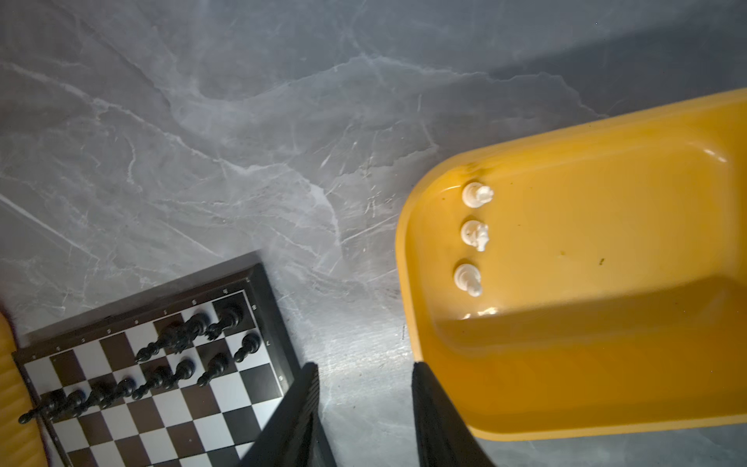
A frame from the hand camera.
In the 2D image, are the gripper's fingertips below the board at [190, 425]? No.
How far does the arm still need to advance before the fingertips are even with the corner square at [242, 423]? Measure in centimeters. Approx. 7.8 cm.
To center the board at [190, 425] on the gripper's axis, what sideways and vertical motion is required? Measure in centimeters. Left 16.3 cm, then down 18.1 cm.
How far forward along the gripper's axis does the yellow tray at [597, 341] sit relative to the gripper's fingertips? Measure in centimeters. Approx. 8.2 cm.
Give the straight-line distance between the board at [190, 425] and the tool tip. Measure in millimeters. Approx. 257 mm.
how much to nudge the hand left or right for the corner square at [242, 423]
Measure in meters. Left 0.111 m.
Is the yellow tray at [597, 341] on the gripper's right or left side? Right.
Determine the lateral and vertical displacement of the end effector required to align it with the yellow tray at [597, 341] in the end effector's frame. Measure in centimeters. Right 18.4 cm, then down 8.0 cm.
